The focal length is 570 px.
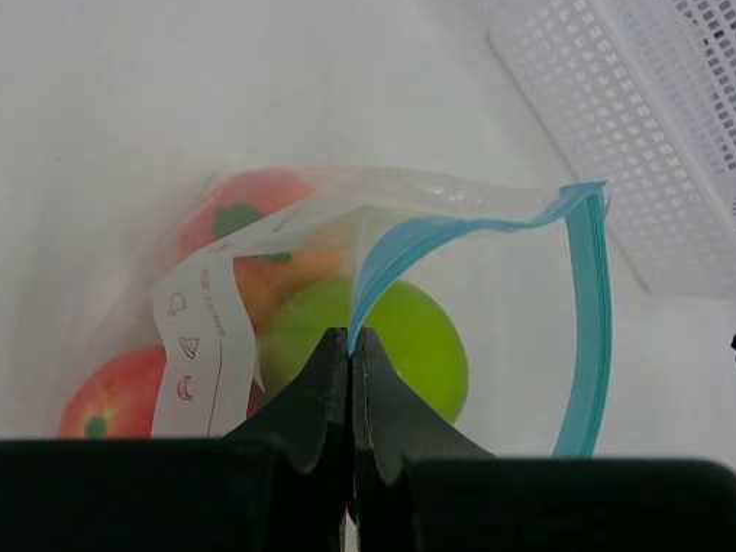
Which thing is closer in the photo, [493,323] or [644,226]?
[493,323]

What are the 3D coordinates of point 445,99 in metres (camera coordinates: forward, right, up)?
(0.412, 0.056, 0.129)

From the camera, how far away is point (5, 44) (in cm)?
25.0

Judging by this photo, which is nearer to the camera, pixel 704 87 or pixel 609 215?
pixel 609 215

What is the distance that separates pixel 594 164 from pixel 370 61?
20.2cm

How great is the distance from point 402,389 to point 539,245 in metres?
0.358

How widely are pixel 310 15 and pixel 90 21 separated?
137mm

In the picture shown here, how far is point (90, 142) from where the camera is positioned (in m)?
0.262

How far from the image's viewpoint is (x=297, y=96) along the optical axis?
338 millimetres

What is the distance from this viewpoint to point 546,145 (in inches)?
18.52

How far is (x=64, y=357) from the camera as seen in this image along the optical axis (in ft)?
0.776

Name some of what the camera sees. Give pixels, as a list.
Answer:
- round orange-peach plastic fruit [287,270]
- round red plastic fruit [107,390]

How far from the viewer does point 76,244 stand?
24.9cm

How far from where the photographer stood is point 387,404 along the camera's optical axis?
0.093 m

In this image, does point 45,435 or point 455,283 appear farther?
point 455,283

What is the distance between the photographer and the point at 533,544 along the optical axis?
0.101ft

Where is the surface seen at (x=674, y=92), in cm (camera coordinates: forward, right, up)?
(57.9, 31.1, 18.7)

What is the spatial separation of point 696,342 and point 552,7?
0.337 meters
